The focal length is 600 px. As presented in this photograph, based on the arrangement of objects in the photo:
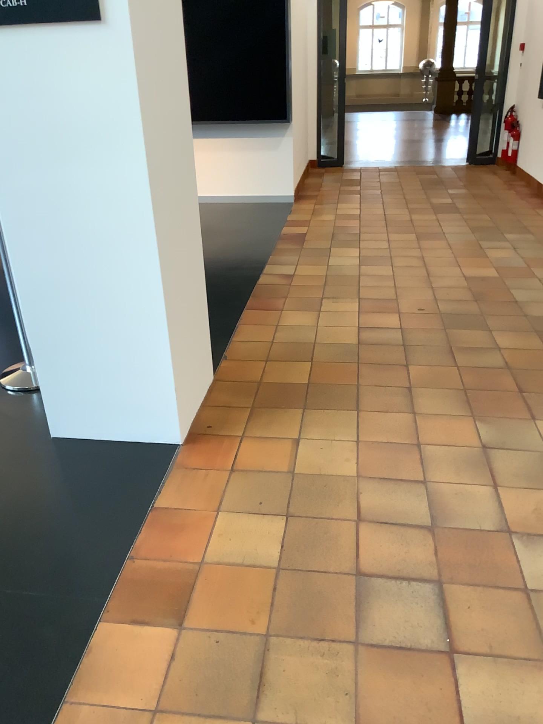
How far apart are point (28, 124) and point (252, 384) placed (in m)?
1.55

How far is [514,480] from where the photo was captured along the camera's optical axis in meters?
2.25

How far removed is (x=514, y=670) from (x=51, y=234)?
79.7 inches

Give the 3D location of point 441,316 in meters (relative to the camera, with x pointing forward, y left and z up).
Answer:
(3.75, -1.07, 0.23)

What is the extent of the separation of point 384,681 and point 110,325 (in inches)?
61.0

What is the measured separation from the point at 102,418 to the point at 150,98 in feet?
4.23

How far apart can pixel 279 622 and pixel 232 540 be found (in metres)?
0.37

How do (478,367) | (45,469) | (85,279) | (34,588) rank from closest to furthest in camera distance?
(34,588) → (85,279) → (45,469) → (478,367)

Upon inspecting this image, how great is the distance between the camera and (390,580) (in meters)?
1.85

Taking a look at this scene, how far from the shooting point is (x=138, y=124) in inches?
79.1

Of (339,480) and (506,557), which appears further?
(339,480)

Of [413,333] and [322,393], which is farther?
[413,333]

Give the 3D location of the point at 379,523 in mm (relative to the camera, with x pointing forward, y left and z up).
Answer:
(2084, -377, -586)

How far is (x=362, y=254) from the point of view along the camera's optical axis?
4930 millimetres

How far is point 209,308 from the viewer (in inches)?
153

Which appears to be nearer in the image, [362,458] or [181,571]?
[181,571]

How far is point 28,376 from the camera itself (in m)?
3.13

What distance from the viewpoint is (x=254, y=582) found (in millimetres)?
1857

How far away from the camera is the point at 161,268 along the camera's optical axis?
7.32ft

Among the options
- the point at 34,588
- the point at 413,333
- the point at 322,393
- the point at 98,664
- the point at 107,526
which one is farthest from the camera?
the point at 413,333

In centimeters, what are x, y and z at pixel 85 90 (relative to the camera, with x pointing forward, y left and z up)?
(198, 61, 87)

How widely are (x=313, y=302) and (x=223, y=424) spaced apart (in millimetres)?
1547

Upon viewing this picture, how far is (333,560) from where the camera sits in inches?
76.2
